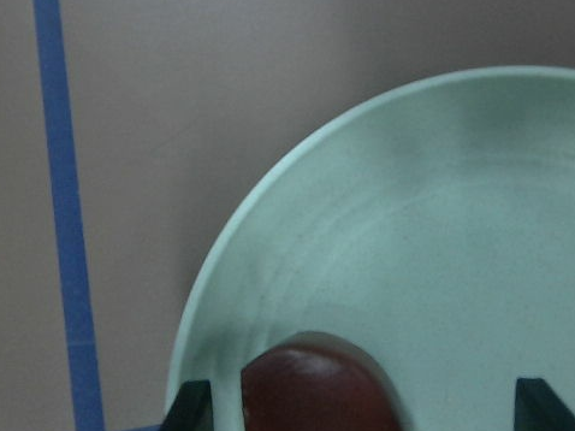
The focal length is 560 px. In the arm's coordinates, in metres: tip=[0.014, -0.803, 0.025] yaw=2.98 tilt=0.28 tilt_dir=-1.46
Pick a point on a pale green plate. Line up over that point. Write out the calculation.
Pale green plate: pixel (488, 225)
Going straight down, the gripper lands at: (360, 398)
Offset right in the picture ≈ 0.041 m
Offset up in the picture ≈ 0.050 m
Picture right, in the arm's axes = (cos(yaw), sin(yaw)) = (cos(2.98), sin(2.98)) = (-0.987, 0.161)
Picture up, in the arm's axes = (-sin(yaw), cos(yaw)) = (-0.161, -0.987)
Move = offset right × picture right + offset up × picture up = 0.041 × (-0.987, 0.161) + 0.050 × (-0.161, -0.987) = (-0.049, -0.043) m
Goal = tip + move = (0.014, -0.803) + (-0.049, -0.043) = (-0.035, -0.846) m
Length of the move = √((-0.049)² + (-0.043)²) = 0.065 m
Lined up to begin with (within 0.02 m)? 0.065 ≥ 0.02, so no
